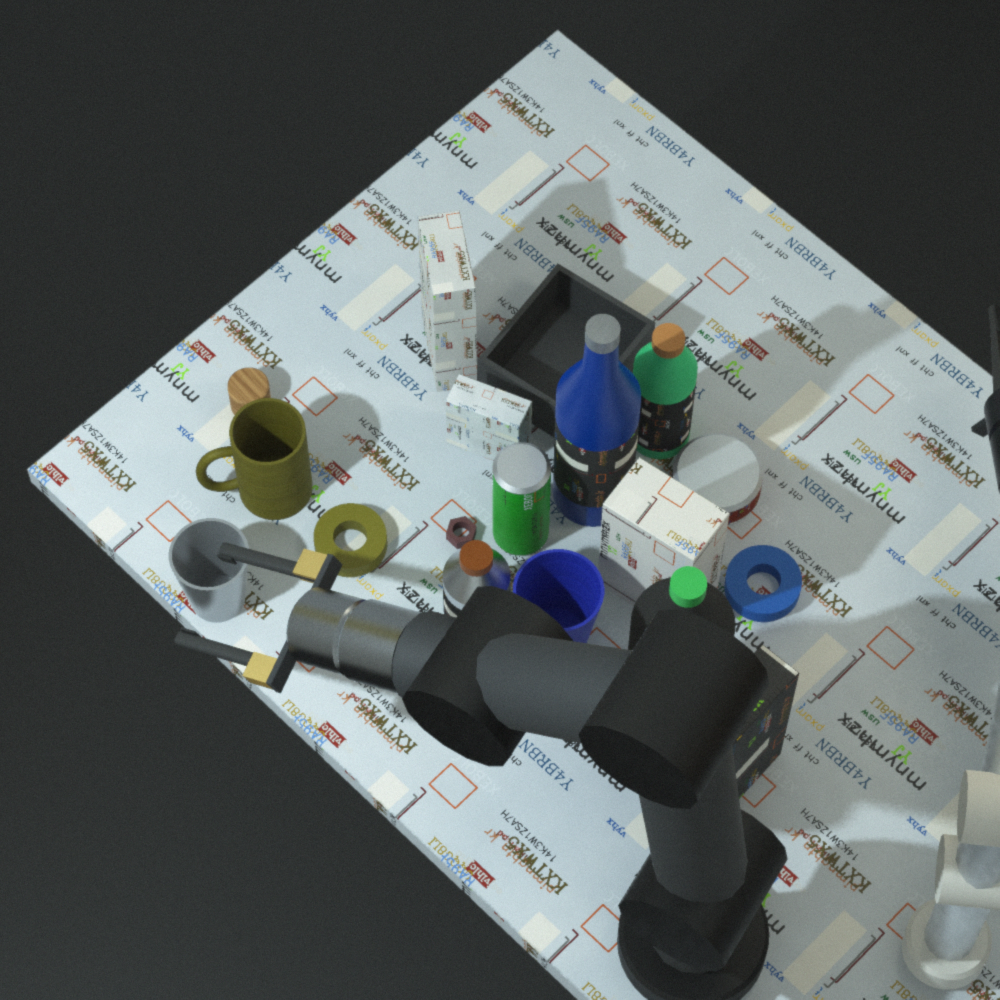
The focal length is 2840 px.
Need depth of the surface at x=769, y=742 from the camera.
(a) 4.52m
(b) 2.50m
(b)

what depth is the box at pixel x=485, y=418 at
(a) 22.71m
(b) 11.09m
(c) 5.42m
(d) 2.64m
(d)

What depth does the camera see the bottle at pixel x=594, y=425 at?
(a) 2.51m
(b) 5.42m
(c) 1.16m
(a)

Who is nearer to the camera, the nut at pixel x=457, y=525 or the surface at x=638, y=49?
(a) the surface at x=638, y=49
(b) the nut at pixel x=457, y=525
(b)

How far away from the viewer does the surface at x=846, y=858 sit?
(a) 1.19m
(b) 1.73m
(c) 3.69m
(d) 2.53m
(d)

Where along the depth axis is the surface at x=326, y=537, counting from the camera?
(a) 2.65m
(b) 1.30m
(a)

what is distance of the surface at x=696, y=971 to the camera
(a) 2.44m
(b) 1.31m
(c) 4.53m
(a)

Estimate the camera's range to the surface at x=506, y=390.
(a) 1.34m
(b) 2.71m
(b)

